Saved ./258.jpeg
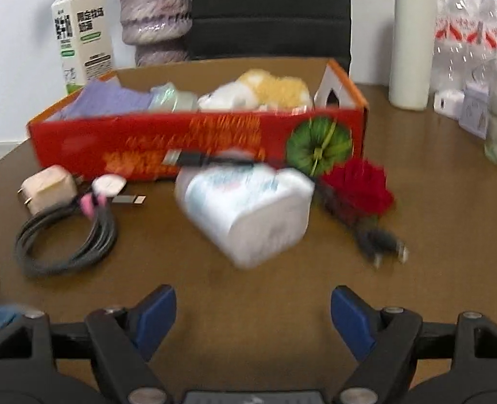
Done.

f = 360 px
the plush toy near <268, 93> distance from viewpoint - 42 cm.
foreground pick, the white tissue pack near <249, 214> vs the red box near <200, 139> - The white tissue pack.
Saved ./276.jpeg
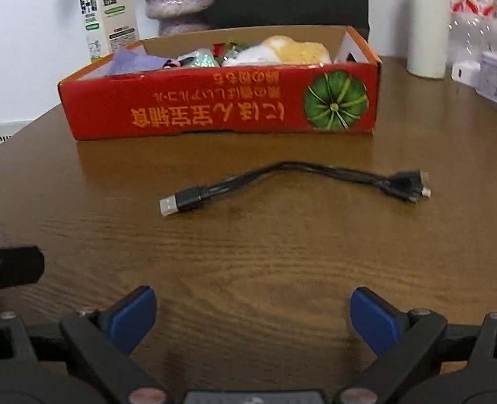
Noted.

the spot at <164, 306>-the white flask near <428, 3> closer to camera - The spot at <164, 306>.
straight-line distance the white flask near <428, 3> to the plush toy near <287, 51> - 23 cm.
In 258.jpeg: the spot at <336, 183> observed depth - 28 cm.
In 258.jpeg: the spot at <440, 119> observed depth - 46 cm.
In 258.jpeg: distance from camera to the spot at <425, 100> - 49 cm.
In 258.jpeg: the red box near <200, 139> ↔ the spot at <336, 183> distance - 12 cm.
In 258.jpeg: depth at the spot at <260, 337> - 19 cm.
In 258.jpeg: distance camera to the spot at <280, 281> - 23 cm.
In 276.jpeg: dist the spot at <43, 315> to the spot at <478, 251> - 27 cm.
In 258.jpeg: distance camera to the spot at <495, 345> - 7 cm.
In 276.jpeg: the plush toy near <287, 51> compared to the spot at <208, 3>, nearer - The plush toy near <287, 51>.
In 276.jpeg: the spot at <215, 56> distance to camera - 47 cm.
